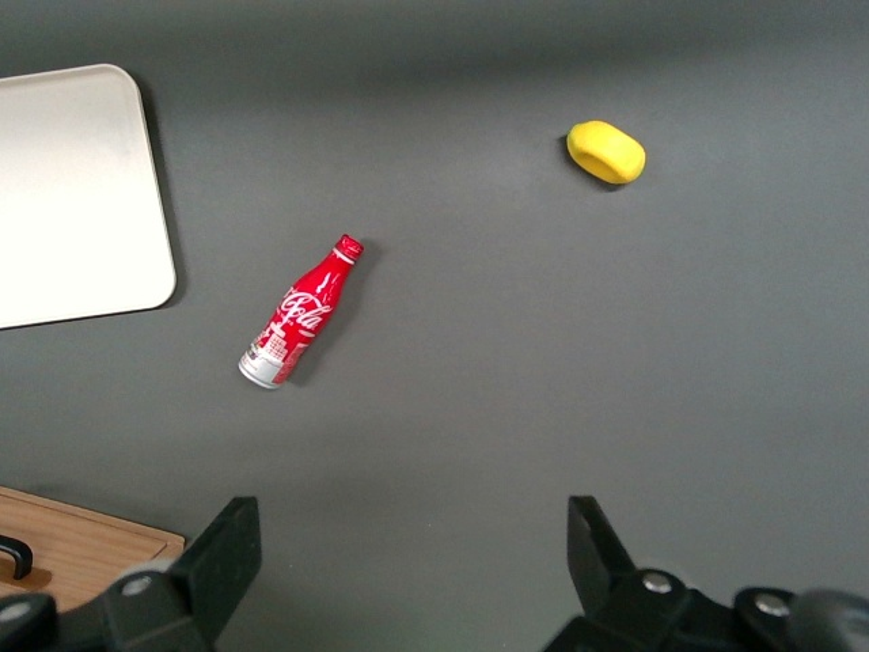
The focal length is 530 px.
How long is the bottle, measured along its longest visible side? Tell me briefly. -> Roughly 191 mm.
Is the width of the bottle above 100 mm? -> No.
